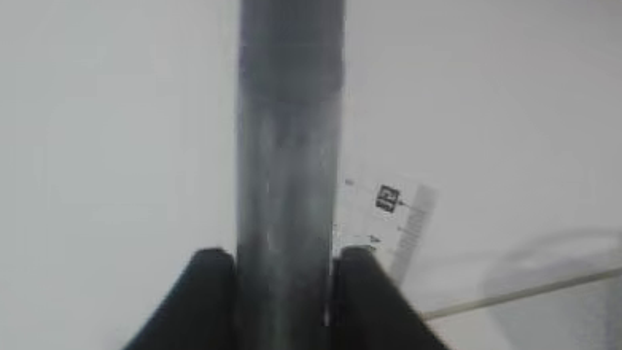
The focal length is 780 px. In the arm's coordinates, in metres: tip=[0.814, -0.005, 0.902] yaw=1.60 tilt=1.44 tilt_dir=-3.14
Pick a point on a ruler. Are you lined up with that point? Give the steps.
Ruler: pixel (382, 226)
Spot straight below the gripper: (284, 302)
Offset right in the picture ≈ 0.024 m
Offset up in the picture ≈ 0.041 m
Picture right, in the arm's axes = (cos(yaw), sin(yaw)) = (cos(1.60), sin(1.60)) = (-0.029, 1.000)
Picture up, in the arm's axes = (-sin(yaw), cos(yaw)) = (-1.000, -0.029)
Move = offset right × picture right + offset up × picture up = 0.024 × (-0.029, 1.000) + 0.041 × (-1.000, -0.029) = (-0.042, 0.023) m
Target = tip + move = (0.814, -0.005) + (-0.042, 0.023) = (0.772, 0.018) m
Distance to move = √((-0.042)² + 0.023²) = 0.048 m
Lined up (within 0.02 m)? 0.048 ≥ 0.02, so no
